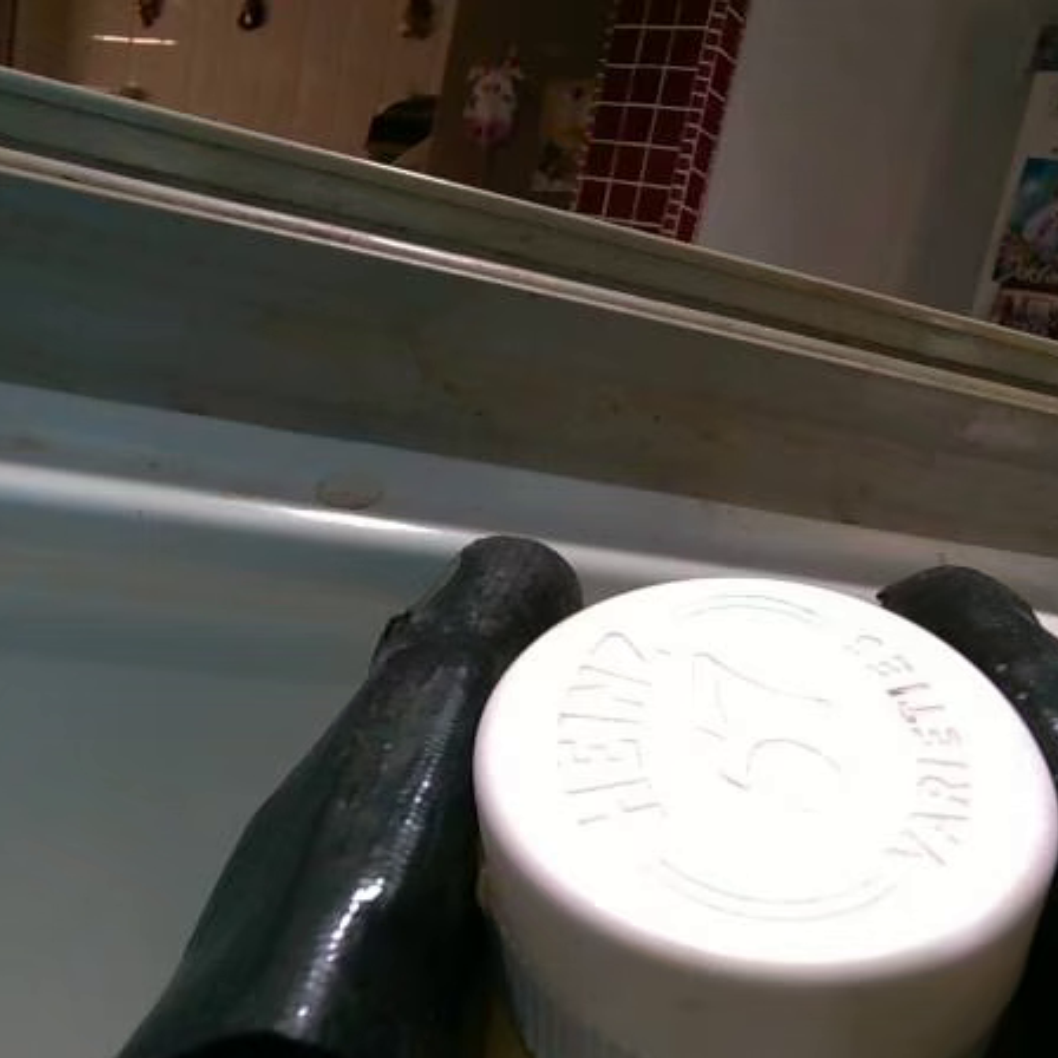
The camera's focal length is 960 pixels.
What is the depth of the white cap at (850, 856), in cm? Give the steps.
Actual size ≈ 3.4 cm
Opposite edges: (487, 856), (1054, 856)
Size in pixels = 1054 - 487 = 567 px
Distance = focal length × actual size / size in pixels = 960 × 3.4 / 567 = 5.8 cm
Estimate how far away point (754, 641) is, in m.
0.070
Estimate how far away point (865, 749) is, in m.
0.063
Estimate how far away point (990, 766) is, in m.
0.062
